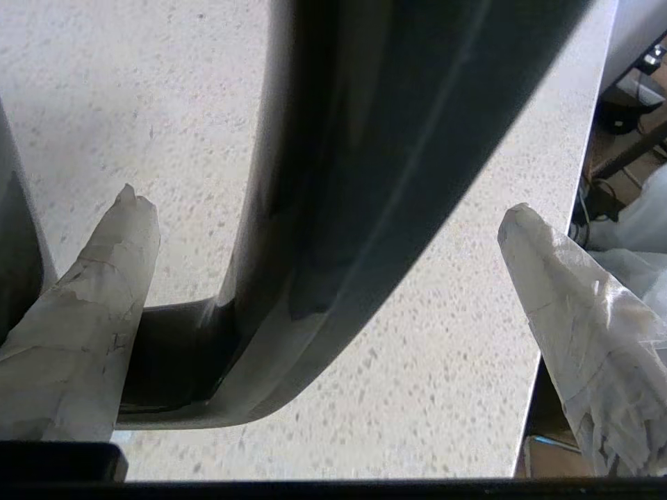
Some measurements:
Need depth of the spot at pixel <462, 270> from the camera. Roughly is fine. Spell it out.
Twenty-six centimetres.
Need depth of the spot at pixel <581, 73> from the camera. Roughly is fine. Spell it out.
Forty-seven centimetres.
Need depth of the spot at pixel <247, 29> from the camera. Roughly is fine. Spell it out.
Twenty-nine centimetres.
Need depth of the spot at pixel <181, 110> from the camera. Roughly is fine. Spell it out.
Twenty-three centimetres.
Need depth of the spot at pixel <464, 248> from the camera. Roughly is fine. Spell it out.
Twenty-seven centimetres.
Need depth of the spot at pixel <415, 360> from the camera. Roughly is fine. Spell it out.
Twenty-two centimetres.
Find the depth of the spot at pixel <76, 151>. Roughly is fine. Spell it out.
Nineteen centimetres.
